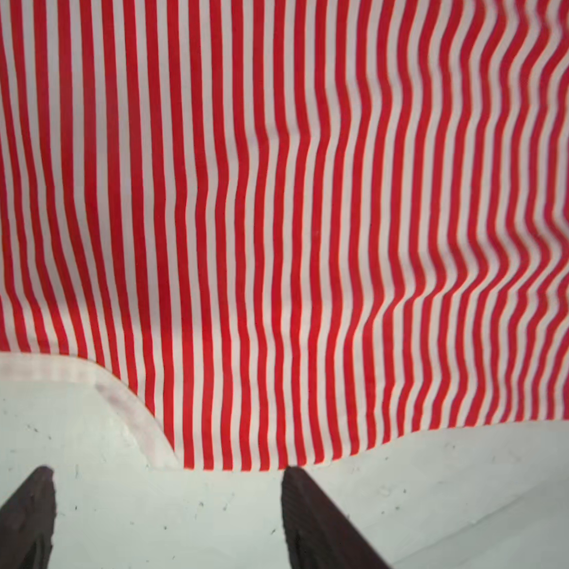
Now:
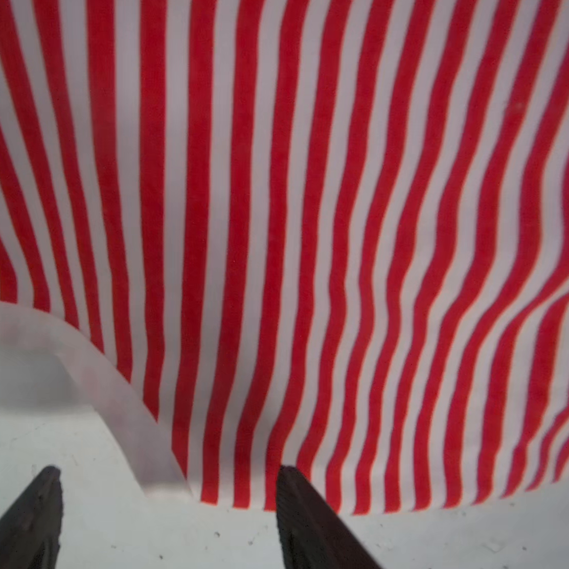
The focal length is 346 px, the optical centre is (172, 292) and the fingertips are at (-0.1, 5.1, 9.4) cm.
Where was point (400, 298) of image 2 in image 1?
[281, 332]
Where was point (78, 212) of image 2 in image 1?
[106, 308]
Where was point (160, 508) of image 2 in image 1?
[162, 480]
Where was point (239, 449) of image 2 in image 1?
[208, 433]
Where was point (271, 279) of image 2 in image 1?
[205, 328]
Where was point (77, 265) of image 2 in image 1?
[105, 335]
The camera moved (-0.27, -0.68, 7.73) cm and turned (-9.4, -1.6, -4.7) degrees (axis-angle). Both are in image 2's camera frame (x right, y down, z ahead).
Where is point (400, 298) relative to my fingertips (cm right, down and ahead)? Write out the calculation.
Same point in image 1: (281, 332)
Lens distortion: small
Without the rotation = (281, 332) rotated by (9.4, 1.6, 4.7) degrees = (290, 284)
Shift in x = 290 - 400 = -110 px
Pixels from centre = 290 - 172 = 118 px
Depth = (focal length * move right - pixels from centre * move ahead) / shift = (346 * (-0.27) - 118 * 7.73) / (-110) = (-93.42 - 912.14) / (-110) = -1005.56 / (-110) = 9.1 cm
Right of the camera = (x - centre x) * depth / focal length = (400 - 172) * 9.1 / 346 = 6.0 cm
Down from the camera = (y - centre y) * depth / focal length = (298 - 292) * 9.1 / 346 = 0.2 cm
From the fingertips = (right, down, depth) - fingertips = (6.0, 0.2, 9.1) - (-0.1, 5.1, 9.4) = (6.1, -4.9, -0.3) cm
Between the fingers? no
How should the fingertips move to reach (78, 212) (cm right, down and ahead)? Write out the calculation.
Same point in image 1: (106, 308)
Lens distortion: small
Without the rotation = (106, 308) rotated by (9.4, 1.6, 4.7) degrees = (117, 246)
Shift in x = 117 - 78 = 39 px
Pixels from centre = 117 - 172 = -55 px
Depth = (focal length * move right - pixels from centre * move ahead) / shift = (346 * (-0.27) - (-55) * 7.73) / 39 = (-93.42 - (-425.15)) / 39 = 331.73 / 39 = 8.5 cm
Right of the camera: about -2.3 cm
Down from the camera: about -1.8 cm
From the fingertips = (right, down, depth) - fingertips = (-2.3, -1.8, 8.5) - (-0.1, 5.1, 9.4) = (-2.2, -6.9, -0.9) cm
Between the fingers? no
